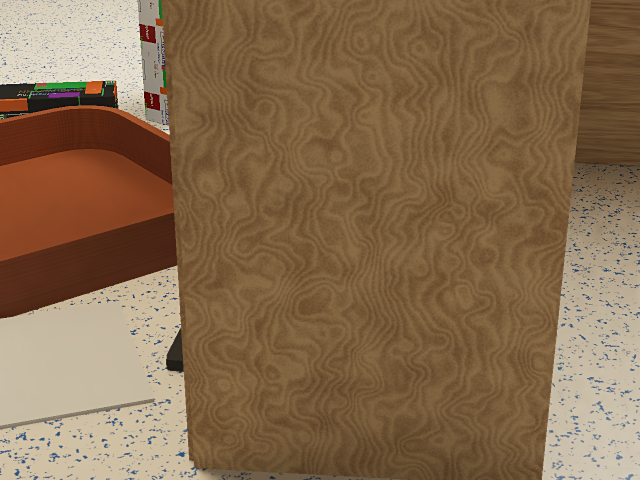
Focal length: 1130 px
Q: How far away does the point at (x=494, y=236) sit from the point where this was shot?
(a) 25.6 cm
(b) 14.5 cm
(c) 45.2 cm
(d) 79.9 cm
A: c
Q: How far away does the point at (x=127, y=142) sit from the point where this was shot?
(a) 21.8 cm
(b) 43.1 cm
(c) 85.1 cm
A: c
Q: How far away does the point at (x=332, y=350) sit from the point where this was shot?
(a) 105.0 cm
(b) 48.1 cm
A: b
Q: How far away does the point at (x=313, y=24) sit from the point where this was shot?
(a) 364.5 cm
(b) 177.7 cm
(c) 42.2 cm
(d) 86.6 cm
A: c
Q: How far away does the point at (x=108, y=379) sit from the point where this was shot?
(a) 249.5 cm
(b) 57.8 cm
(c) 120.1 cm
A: b
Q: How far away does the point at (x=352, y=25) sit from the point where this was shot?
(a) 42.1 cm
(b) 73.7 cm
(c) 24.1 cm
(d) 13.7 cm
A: a
